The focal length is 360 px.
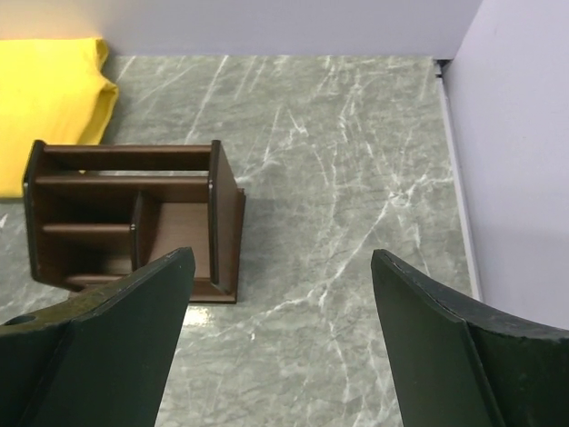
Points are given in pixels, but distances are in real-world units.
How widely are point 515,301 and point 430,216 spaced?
0.442 ft

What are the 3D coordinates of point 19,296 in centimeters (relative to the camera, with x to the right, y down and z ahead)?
(-32.2, 10.1, 43.8)

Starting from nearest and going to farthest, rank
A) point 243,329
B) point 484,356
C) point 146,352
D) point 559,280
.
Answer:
point 484,356, point 146,352, point 559,280, point 243,329

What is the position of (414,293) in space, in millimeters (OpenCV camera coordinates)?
(35, 21, 94)

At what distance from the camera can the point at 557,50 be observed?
33.2 centimetres

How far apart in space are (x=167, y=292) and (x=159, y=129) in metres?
0.449

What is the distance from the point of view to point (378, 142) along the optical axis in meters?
0.500

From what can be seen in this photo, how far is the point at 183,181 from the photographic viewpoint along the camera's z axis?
341 mm

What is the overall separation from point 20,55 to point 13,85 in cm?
5.6

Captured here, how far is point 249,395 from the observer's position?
1.273ft

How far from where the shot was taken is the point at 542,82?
352 millimetres

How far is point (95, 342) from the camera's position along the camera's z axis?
80 millimetres

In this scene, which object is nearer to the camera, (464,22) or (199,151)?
(199,151)

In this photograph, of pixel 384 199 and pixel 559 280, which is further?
pixel 384 199

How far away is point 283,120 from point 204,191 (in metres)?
0.216

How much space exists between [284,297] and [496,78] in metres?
0.376

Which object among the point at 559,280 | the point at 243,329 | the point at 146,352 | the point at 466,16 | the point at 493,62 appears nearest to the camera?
the point at 146,352

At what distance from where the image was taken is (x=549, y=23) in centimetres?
34.4

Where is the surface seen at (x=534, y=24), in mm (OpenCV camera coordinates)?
(263, -200, 366)

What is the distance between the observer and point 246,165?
19.43 inches

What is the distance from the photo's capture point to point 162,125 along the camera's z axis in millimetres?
523

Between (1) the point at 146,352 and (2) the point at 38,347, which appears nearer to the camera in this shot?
(2) the point at 38,347

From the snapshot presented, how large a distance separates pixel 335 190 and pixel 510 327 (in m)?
0.411
